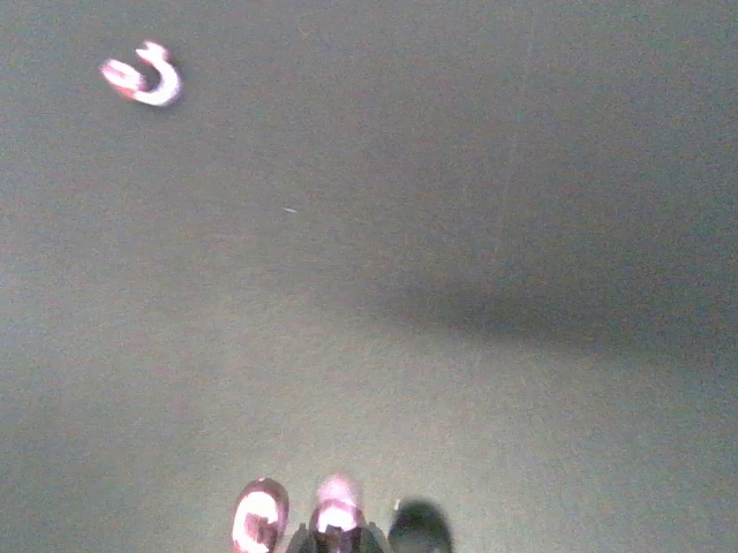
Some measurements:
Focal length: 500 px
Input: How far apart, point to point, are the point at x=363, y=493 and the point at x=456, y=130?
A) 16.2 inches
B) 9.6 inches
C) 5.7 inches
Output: C
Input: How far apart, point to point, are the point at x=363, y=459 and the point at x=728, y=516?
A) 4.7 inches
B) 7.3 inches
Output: A
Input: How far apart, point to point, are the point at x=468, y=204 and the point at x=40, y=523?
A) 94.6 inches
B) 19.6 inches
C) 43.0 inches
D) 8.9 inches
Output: D
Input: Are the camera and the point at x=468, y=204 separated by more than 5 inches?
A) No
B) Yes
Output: B
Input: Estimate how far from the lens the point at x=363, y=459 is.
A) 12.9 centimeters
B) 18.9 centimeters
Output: B
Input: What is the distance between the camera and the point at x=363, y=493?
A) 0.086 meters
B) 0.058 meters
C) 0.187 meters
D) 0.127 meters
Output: C
